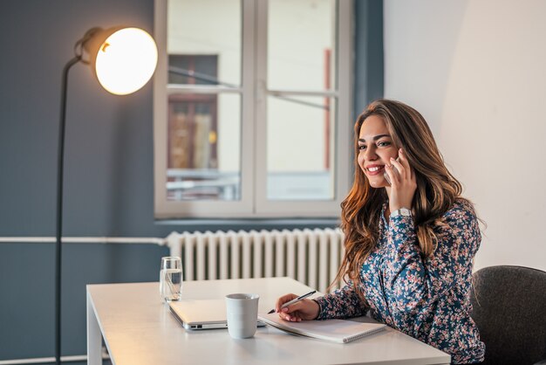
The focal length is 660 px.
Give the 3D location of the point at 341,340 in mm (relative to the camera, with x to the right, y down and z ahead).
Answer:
(149, 343, 1438)

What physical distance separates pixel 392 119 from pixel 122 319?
0.89 metres

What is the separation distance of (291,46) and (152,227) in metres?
1.27

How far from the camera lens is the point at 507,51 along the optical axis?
2.39m

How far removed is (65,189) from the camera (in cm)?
313

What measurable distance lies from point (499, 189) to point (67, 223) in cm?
195

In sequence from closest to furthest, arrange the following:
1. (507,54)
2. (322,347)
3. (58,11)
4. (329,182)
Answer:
(322,347) < (507,54) < (58,11) < (329,182)

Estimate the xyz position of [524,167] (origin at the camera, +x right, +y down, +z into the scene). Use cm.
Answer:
(87, -5, 228)

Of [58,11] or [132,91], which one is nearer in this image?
[132,91]

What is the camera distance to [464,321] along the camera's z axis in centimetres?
167

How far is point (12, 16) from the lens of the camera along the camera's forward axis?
3.06m

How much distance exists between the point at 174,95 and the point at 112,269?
0.96m

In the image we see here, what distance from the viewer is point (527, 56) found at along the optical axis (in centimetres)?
227

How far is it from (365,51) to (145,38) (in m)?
1.36

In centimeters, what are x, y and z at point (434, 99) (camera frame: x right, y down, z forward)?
(72, -37, 293)

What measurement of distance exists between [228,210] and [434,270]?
1993mm

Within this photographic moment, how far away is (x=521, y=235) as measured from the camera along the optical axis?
2318mm

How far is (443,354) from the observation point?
53.9 inches

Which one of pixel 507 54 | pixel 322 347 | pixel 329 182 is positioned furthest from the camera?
pixel 329 182

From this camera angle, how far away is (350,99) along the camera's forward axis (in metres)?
3.61

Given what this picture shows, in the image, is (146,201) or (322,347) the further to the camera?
(146,201)

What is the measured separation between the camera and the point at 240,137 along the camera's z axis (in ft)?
11.5

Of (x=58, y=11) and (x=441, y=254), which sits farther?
(x=58, y=11)
